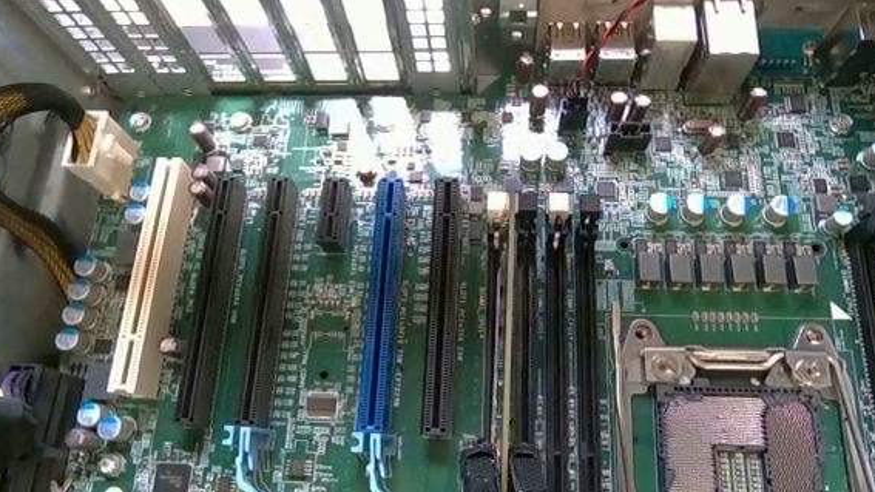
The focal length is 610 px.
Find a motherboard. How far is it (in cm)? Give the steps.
Pixel: (420, 278)
Edge pixels: (63, 362), (858, 314)
Span in pixels = sqrt((858 - 63)**2 + (362 - 314)**2) = 796 px
Real span ~ 27.4 cm
Depth = focal length * real span / span in pixels = 610 * 27.4 / 796 = 21.0 cm
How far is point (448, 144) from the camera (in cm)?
23.1
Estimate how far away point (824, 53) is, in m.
0.228
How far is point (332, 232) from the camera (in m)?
0.214
